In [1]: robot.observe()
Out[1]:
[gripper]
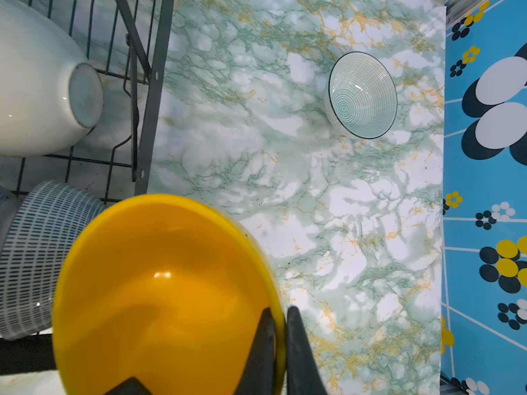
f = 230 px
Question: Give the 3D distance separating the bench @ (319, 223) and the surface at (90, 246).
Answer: about 0.288 meters

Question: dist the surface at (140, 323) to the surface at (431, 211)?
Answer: about 0.475 meters

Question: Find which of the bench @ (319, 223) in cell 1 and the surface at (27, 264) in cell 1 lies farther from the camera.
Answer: the bench @ (319, 223) in cell 1

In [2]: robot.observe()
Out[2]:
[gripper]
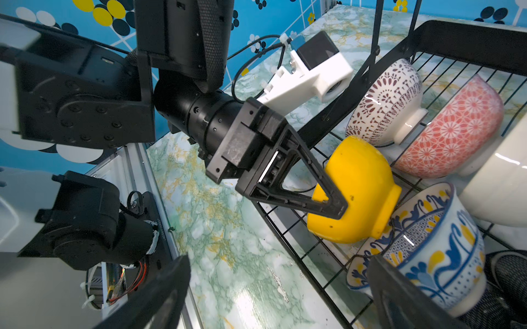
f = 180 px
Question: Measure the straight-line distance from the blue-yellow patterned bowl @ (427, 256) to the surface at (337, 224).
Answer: about 0.068 meters

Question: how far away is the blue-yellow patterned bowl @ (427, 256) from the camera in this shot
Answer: about 0.113 meters

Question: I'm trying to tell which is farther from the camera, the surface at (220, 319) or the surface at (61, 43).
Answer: the surface at (220, 319)

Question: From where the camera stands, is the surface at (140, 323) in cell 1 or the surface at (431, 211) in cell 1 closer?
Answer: the surface at (140, 323) in cell 1

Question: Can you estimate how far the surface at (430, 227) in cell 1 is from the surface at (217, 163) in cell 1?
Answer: about 0.397 meters

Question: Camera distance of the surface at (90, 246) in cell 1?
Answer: about 0.110 meters

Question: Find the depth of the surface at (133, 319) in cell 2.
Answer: about 0.061 meters

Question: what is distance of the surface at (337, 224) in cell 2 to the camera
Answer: about 0.171 meters

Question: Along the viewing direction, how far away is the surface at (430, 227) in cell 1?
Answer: about 0.408 meters

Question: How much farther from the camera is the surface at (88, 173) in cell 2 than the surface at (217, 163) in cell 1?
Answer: 0.155 meters

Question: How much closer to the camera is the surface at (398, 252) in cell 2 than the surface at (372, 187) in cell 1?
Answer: 0.178 meters

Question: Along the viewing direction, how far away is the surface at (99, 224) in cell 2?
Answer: about 0.219 meters

